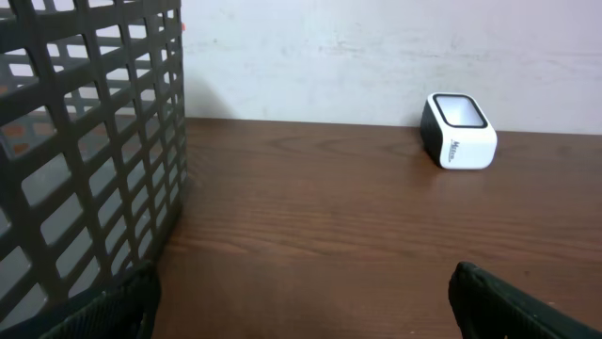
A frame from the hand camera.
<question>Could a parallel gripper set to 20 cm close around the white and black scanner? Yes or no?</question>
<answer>Yes</answer>
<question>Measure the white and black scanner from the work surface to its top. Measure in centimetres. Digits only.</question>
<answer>8.5</answer>
